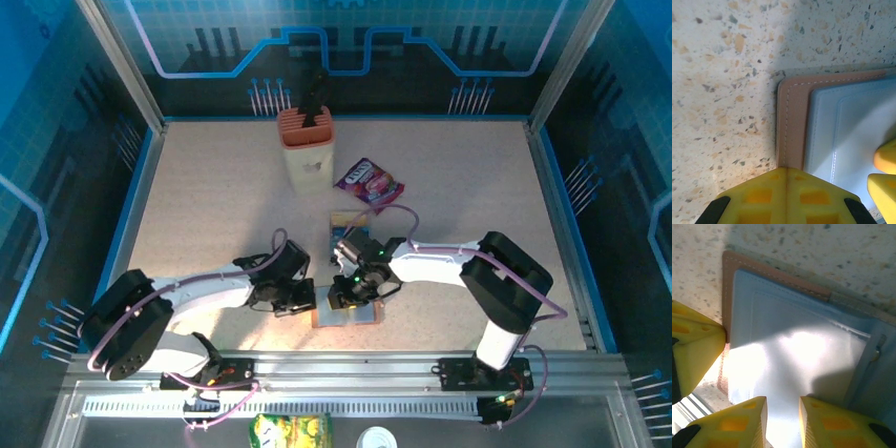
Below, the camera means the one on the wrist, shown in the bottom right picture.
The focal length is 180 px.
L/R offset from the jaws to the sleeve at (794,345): right by 0.2 inches
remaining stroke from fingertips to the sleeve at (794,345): 0.2 inches
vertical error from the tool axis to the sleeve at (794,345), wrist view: up by 1.3 inches
